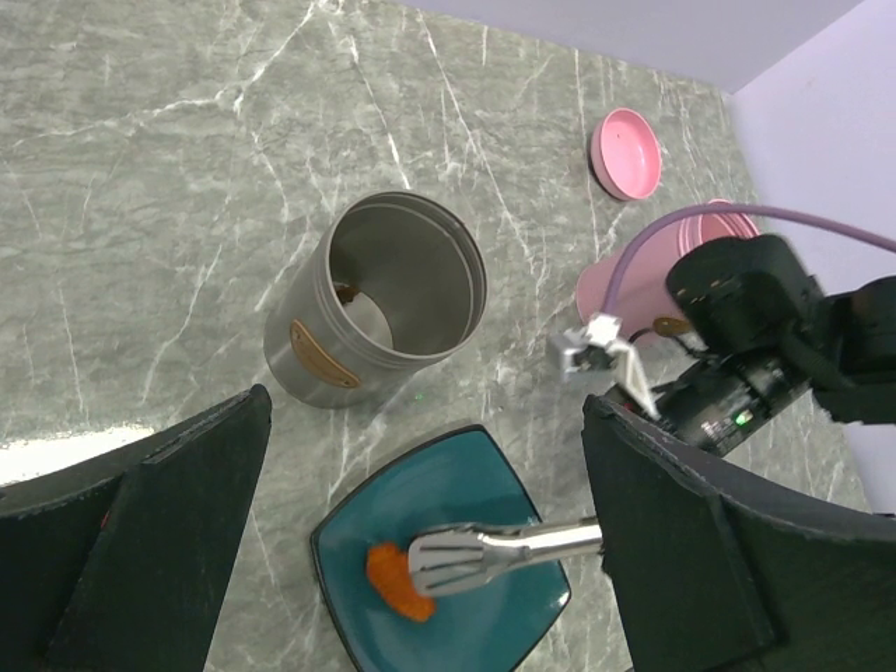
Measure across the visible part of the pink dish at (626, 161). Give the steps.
True size ≈ 10.9 cm
Edges: (606, 117), (645, 196)
Size in the image = √((645 − 606)² + (196 − 117)²) = 88 px
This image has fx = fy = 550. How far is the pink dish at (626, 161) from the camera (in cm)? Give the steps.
Distance from the camera = focal length × true size ÷ size in the image = 550 × 10.9 ÷ 88 = 68.1 cm
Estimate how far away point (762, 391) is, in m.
0.351
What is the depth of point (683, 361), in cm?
65.5
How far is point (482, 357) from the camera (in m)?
0.512
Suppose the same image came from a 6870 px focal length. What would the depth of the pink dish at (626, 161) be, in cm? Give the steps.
Distance from the camera = focal length × true size ÷ size in the image = 6870 × 10.9 ÷ 88 = 850.9 cm
